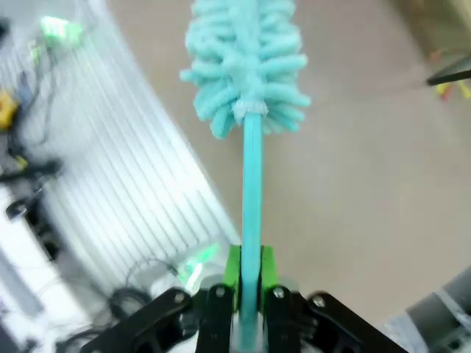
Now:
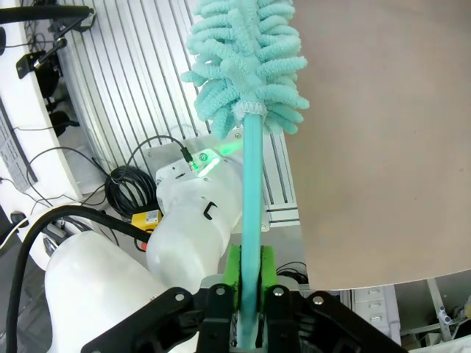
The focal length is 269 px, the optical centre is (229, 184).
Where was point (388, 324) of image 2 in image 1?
[414, 348]
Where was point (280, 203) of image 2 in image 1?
hidden
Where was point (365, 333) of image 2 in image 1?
on the gripper
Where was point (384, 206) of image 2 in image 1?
[354, 265]
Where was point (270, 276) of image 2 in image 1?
on the gripper
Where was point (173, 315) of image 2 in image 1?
on the gripper
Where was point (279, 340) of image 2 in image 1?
on the gripper
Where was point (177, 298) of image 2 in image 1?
on the gripper
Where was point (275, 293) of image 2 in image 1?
on the gripper
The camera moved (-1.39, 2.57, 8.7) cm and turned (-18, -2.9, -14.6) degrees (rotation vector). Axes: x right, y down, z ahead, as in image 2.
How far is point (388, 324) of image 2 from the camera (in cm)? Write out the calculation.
Match in image 1: (414, 348)
Lens distortion: too large to triangulate
Estimated depth ~ 108.6 cm
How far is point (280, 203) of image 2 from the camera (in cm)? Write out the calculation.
Match in image 1: hidden, so can't triangulate
Estimated depth ~ 48.0 cm
